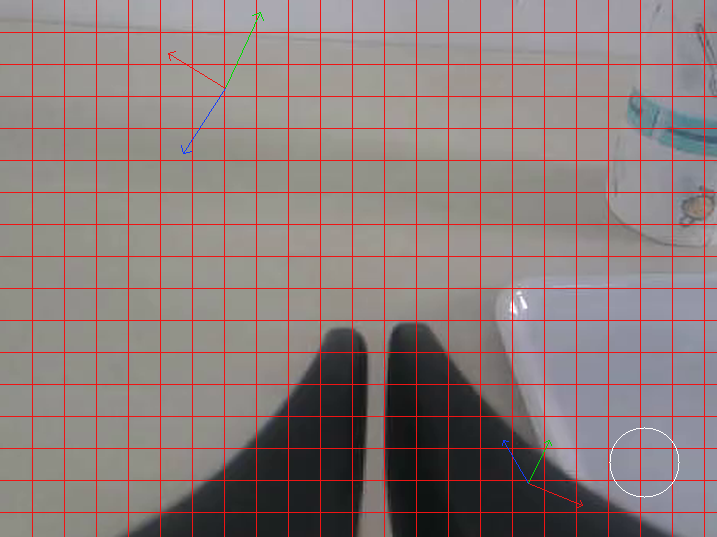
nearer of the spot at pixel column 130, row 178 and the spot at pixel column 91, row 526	The spot at pixel column 91, row 526
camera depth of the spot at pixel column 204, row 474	11.9 inches
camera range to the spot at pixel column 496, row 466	3.0 inches
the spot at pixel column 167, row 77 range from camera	22.5 inches
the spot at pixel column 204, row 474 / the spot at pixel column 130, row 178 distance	8.8 inches
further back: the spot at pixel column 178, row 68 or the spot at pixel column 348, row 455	The spot at pixel column 178, row 68
